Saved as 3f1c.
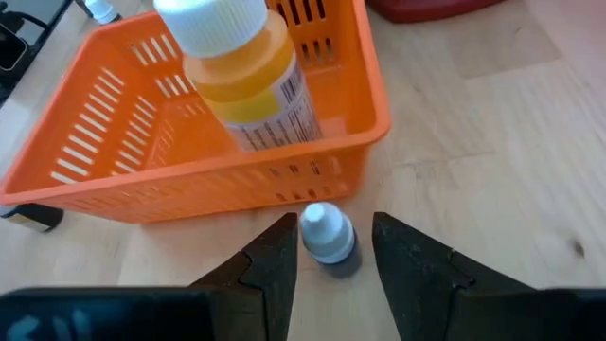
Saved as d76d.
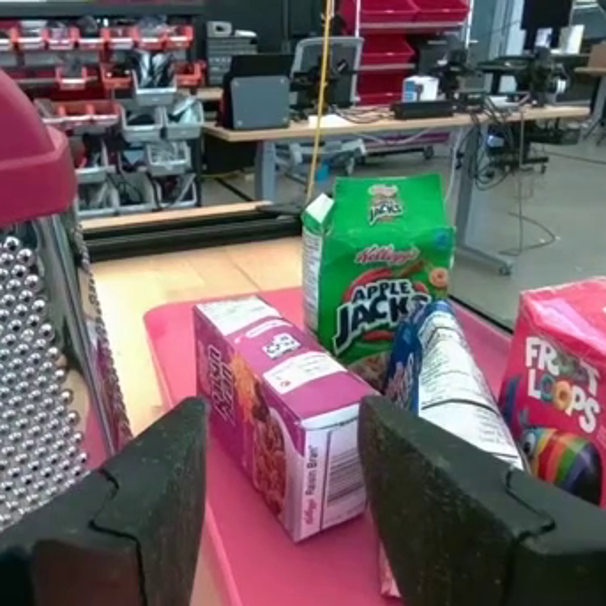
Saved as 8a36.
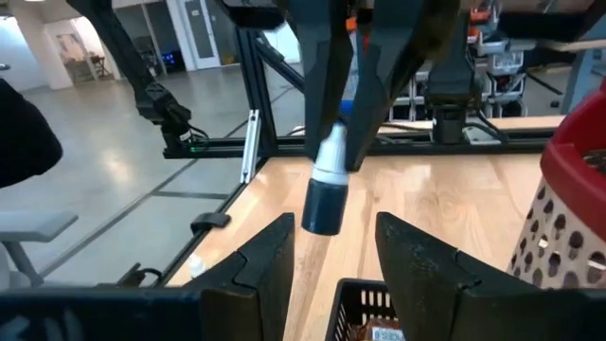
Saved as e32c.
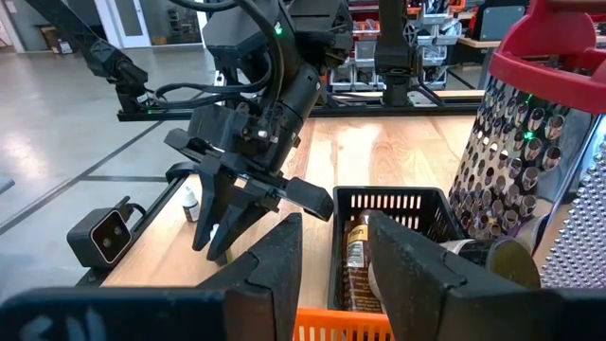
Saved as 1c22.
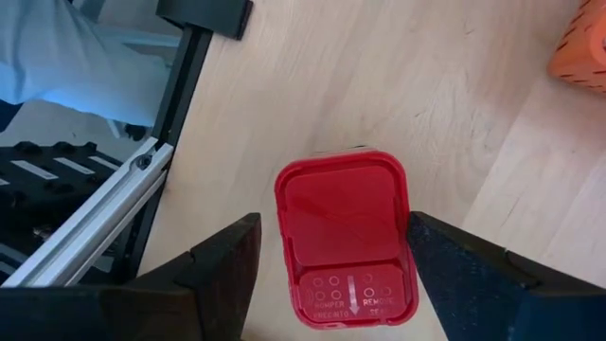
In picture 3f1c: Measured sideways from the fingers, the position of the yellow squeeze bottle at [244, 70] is 0.03 m to the left.
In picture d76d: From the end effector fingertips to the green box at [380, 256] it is 0.23 m.
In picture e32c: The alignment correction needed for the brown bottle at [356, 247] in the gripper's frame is 0.04 m to the right and 0.11 m down.
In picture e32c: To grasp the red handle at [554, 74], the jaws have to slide right.
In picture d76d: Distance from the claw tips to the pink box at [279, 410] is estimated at 0.14 m.
